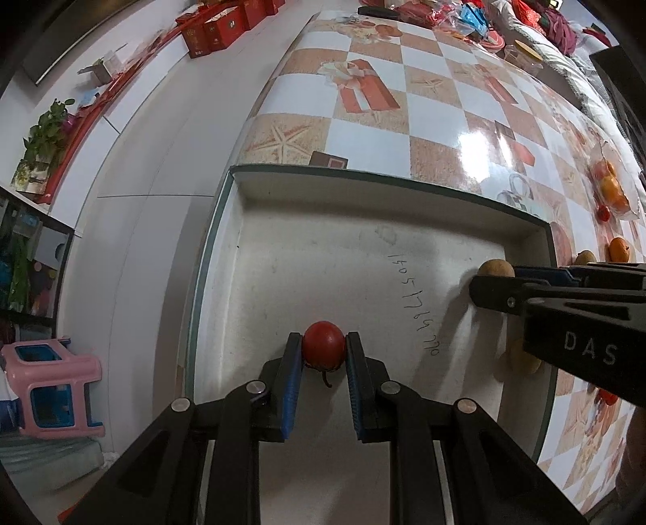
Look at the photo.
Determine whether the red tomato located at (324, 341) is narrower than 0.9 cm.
no
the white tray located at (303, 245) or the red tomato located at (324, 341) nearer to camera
I'd say the red tomato.
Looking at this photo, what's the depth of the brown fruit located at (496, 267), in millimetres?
Roughly 125 mm from the viewpoint.
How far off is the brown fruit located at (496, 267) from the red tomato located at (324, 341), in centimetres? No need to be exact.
They're about 11 cm apart.
